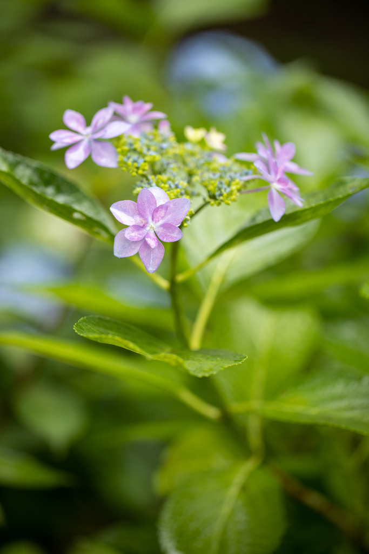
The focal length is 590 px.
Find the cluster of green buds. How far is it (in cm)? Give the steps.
Position in the image: (183, 164)
Opposite edges: (115, 147), (248, 178)
Apparent size = sqrt((248 - 115)^2 + (178 - 147)^2) = 137 px
Real size: about 5.6 cm
Distance = focal length * real size / apparent size = 590 * 5.6 / 137 = 24.1 cm
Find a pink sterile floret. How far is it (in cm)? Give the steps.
Position in the image: (276, 173)
Opposite edges: (262, 133), (284, 211)
Apparent size = sqrt((284 - 262)^2 + (211 - 133)^2) = 81 px
Real size: about 3.2 cm
Distance = focal length * real size / apparent size = 590 * 3.2 / 81 = 23.3 cm
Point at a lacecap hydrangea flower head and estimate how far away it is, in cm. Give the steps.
Position in the image: (171, 171)
Opposite edges: (52, 149), (297, 193)
Apparent size = sqrt((297 - 52)^2 + (193 - 149)^2) = 249 px
Real size: about 10.2 cm
Distance = focal length * real size / apparent size = 590 * 10.2 / 249 = 24.2 cm
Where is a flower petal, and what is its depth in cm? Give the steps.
Position in the image: (276, 204)
Opposite edges: (272, 188), (279, 220)
Apparent size = sqrt((279 - 272)^2 + (220 - 188)^2) = 33 px
Real size: about 1.3 cm
Distance = focal length * real size / apparent size = 590 * 1.3 / 33 = 23.2 cm
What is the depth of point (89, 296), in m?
0.321
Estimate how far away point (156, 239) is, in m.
0.210
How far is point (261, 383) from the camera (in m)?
0.331
